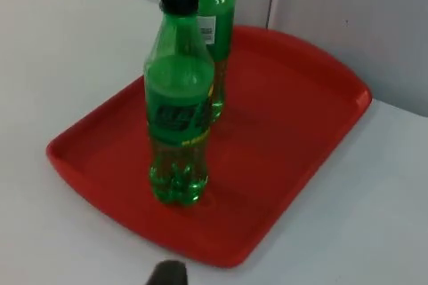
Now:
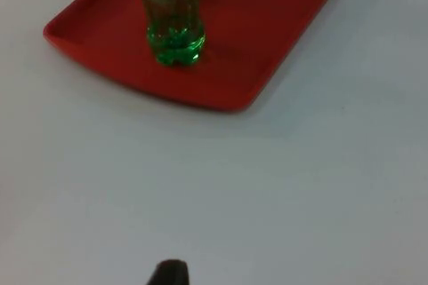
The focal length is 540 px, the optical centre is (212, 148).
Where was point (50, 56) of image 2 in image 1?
[49, 176]
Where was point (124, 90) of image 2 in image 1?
[117, 226]
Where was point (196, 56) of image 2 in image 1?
[195, 197]
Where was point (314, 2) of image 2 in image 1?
[320, 152]
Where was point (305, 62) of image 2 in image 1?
[304, 220]
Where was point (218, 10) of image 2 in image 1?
[224, 147]
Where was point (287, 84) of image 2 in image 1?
[284, 244]
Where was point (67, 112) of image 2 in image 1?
[55, 245]
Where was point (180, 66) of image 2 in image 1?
[178, 206]
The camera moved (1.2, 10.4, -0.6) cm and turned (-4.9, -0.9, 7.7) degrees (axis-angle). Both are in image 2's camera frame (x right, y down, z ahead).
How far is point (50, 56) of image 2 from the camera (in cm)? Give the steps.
Same point in image 1: (49, 176)
Lens distortion: small
Without the rotation = (49, 176) rotated by (4.9, 0.9, -7.7) degrees = (61, 151)
Disparity in y = 151 − 56 = 95 px
Pixels from centre = 151 − 148 = 3 px
Depth = (focal length × move down − pixels from centre × move ahead) ÷ disparity = (540 × 10.4 − 3 × (-0.6)) ÷ 95 = (5616 − (-1.8)) ÷ 95 = 5617.8 ÷ 95 = 59.1 cm
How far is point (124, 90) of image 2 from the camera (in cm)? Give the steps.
Same point in image 1: (117, 226)
Lens distortion: small
Without the rotation = (117, 226) rotated by (4.9, 0.9, -7.7) degrees = (135, 191)
Disparity in y = 191 − 90 = 101 px
Pixels from centre = 191 − 148 = 43 px
Depth = (focal length × move down − pixels from centre × move ahead) ÷ disparity = (540 × 10.4 − 43 × (-0.6)) ÷ 101 = (5616 − (-25.8)) ÷ 101 = 5641.8 ÷ 101 = 55.9 cm
